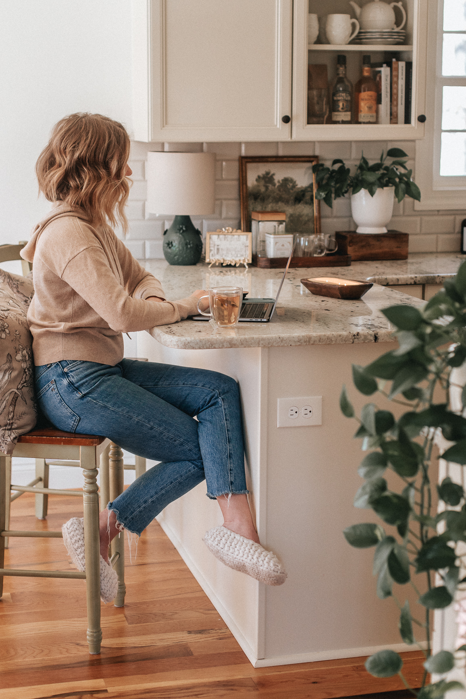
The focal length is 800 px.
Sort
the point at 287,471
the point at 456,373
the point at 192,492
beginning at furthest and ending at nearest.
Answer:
the point at 192,492, the point at 287,471, the point at 456,373

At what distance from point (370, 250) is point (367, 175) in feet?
0.97

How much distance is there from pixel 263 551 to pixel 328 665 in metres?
0.38

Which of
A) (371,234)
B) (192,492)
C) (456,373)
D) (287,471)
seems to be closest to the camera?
(456,373)

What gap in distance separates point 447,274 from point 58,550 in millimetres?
1662

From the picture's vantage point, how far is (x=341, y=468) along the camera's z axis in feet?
6.79

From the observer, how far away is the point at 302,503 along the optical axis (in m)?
2.06

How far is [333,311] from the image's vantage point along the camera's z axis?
7.22 feet

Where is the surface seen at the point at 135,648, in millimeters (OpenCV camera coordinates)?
(-265, 810, 2189)

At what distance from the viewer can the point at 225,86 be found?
112 inches

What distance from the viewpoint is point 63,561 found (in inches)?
106

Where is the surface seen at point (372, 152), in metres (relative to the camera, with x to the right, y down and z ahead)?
(0.60, -0.84, 3.41)

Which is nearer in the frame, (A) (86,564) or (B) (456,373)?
(B) (456,373)

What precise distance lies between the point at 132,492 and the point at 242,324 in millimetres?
544

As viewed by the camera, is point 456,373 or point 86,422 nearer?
point 456,373

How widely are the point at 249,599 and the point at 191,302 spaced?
31.5 inches

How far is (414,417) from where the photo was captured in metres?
0.88

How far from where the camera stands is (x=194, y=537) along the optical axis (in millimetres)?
2619

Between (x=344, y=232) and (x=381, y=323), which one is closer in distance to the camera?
(x=381, y=323)

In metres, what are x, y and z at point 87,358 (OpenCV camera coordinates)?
(-0.38, 0.02, 2.09)

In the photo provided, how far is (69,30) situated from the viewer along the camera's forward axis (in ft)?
9.93

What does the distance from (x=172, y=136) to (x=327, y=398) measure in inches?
51.0

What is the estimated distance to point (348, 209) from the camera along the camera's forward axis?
3.42 m
